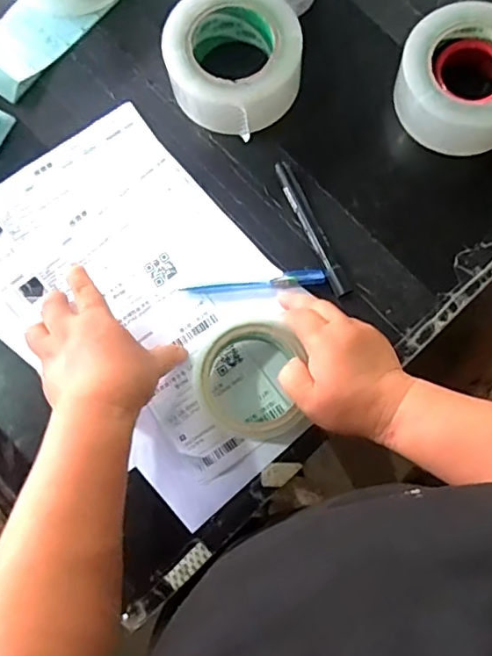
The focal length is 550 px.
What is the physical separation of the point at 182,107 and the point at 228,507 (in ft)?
1.263

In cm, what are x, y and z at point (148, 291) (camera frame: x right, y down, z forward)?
(-9.0, -3.2, 51.1)

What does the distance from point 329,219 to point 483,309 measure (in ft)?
4.105

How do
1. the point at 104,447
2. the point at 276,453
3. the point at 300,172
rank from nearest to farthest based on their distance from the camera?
the point at 104,447 → the point at 276,453 → the point at 300,172

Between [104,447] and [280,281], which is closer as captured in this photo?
[104,447]

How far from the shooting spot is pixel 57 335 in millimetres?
434

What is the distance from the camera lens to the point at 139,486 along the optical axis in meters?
0.477

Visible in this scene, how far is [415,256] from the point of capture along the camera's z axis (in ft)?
1.695

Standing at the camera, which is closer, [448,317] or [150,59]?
[448,317]

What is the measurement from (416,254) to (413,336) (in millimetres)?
83

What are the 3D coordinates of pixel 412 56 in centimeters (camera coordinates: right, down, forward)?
(15.1, -24.5, 50.1)

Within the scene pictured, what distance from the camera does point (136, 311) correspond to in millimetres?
507

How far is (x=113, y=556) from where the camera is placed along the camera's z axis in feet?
1.132

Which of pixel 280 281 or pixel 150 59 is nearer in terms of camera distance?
pixel 280 281

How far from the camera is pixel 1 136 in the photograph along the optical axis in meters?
0.550

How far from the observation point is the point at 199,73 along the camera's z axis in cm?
51.1

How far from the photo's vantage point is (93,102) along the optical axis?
0.562 m

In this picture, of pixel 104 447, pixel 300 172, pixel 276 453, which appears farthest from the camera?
pixel 300 172

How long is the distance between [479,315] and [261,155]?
1.280m

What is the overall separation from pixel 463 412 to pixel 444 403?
1.5 centimetres

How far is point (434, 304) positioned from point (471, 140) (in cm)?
15.2

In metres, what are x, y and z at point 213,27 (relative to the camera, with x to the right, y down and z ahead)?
(-0.031, -0.293, 0.554)

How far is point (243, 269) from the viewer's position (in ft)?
1.680
